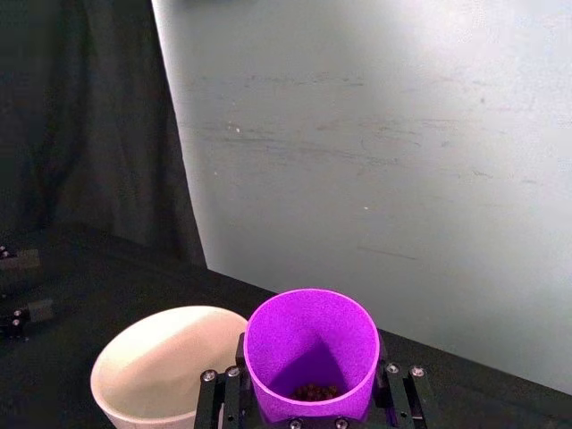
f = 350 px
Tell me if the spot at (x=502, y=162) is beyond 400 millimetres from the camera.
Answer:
yes
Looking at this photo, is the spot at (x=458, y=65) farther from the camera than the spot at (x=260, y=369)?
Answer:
yes
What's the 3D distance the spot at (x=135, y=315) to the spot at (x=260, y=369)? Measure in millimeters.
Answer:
approximately 372 millimetres
